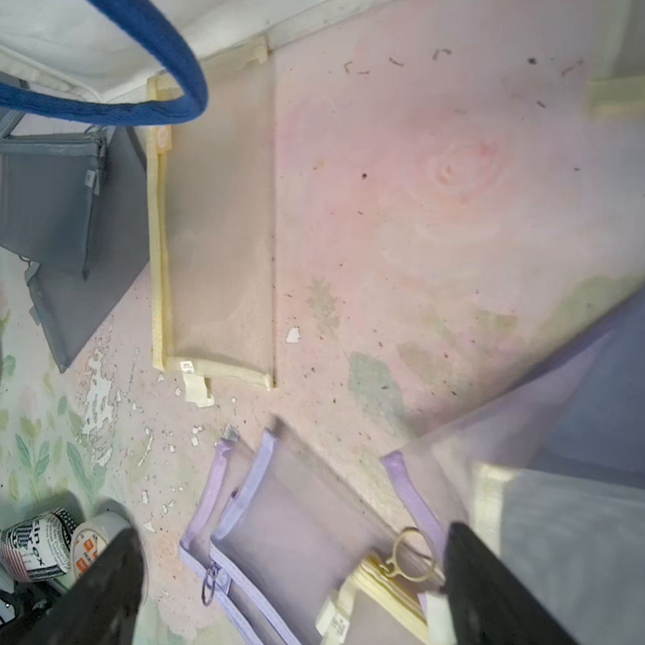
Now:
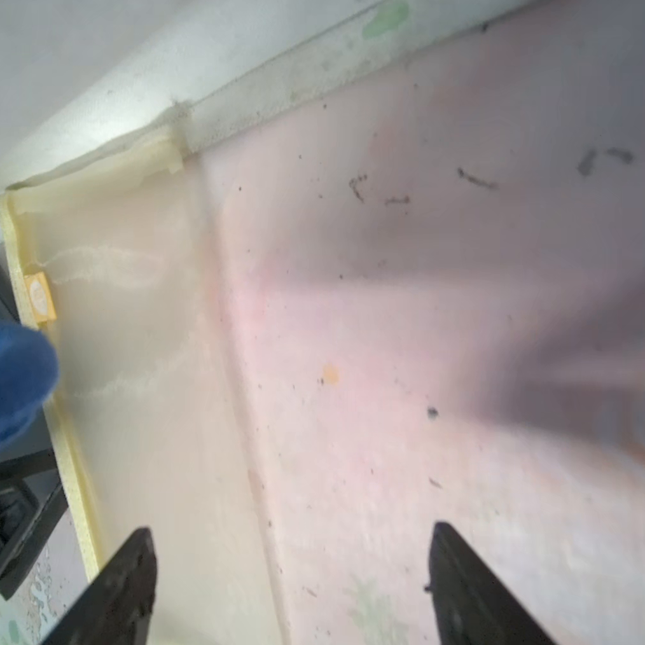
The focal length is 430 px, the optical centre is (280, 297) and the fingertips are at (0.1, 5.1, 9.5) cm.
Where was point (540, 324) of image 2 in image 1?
[411, 126]
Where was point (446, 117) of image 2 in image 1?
[388, 35]
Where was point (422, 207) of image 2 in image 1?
[374, 75]
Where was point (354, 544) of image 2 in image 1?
[317, 258]
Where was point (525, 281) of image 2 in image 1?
[408, 107]
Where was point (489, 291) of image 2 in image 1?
[394, 114]
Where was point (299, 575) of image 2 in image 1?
[284, 287]
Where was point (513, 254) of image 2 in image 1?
[405, 95]
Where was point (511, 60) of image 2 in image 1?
[415, 12]
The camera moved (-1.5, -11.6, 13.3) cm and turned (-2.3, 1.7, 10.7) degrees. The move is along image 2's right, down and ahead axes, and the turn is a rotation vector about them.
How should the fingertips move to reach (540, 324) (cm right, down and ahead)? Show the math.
Same point in image 1: (411, 126)
Lens distortion: small, but non-square pixels can throw off triangulation
Depth ~ 10.3 cm
Right of the camera = (x - centre x) * depth / focal length = (540 - 280) * 10.3 / 430 = 6.2 cm
Down from the camera = (y - centre y) * depth / focal length = (324 - 297) * 10.3 / 430 = 0.6 cm
Offset = (right, down, depth) - fingertips = (6.2, 0.6, 10.3) - (0.1, 5.1, 9.5) = (6.1, -4.5, 0.8) cm
Between the fingers? no
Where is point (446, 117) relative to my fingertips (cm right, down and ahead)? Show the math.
Same point in image 1: (388, 35)
Lens distortion: small
Without the rotation = (388, 35) rotated by (2.3, -1.7, -10.7) degrees = (324, -3)
Shift in x = 324 - 446 = -122 px
Pixels from centre = 324 - 280 = 44 px
Depth = (focal length * move right - pixels from centre * move ahead) / shift = (430 * (-1.5) - 44 * 13.3) / (-122) = (-645 - 585.2) / (-122) = -1230.2 / (-122) = 10.1 cm
Right of the camera ~ 3.9 cm
Down from the camera ~ -3.9 cm
Offset = (right, down, depth) - fingertips = (3.9, -3.9, 10.1) - (0.1, 5.1, 9.5) = (3.8, -9.0, 0.6) cm
Between the fingers? no
